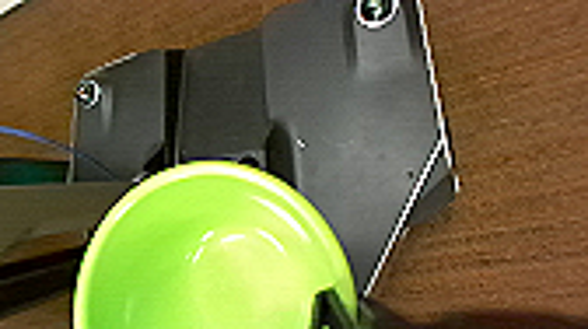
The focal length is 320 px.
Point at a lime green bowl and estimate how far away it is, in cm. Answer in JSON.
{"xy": [211, 253], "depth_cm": 16.9}
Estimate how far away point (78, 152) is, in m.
0.550
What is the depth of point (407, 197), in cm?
38.4
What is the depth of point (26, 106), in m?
0.939
